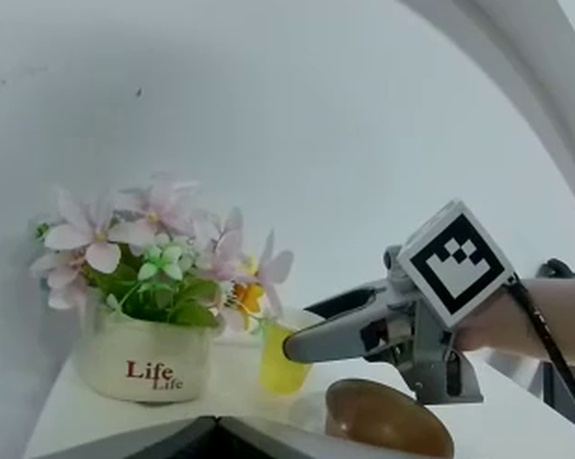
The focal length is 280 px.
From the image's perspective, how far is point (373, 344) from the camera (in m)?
0.212

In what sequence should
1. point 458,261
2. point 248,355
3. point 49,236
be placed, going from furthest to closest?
point 248,355 → point 458,261 → point 49,236

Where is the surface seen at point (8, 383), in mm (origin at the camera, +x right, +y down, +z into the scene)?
(-345, 186, 205)

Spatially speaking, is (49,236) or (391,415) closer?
(49,236)

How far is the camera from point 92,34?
0.759 feet

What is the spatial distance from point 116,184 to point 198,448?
0.895 ft

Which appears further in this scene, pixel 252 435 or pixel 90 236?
pixel 90 236

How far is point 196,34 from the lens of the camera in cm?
28.1

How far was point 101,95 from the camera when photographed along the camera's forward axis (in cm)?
24.6

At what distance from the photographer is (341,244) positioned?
40.0cm

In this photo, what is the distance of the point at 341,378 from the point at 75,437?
1.041 ft

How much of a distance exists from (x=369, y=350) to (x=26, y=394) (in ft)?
1.341

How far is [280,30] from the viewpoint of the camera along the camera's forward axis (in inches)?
12.64

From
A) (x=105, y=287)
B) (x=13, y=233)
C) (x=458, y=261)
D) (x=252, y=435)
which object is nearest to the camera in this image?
(x=252, y=435)

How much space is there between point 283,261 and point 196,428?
12.9cm

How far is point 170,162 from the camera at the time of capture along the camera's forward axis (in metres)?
0.288

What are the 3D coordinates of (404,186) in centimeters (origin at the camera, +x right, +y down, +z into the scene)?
(17.7, -6.7, 43.6)

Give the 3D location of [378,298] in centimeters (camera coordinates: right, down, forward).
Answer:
(7.7, 5.5, 23.1)

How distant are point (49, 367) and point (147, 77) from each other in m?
0.365

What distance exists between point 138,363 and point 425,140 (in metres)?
0.488

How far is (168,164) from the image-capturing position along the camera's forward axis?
0.943 ft

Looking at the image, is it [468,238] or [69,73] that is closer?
[468,238]

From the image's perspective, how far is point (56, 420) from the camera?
13.3 centimetres
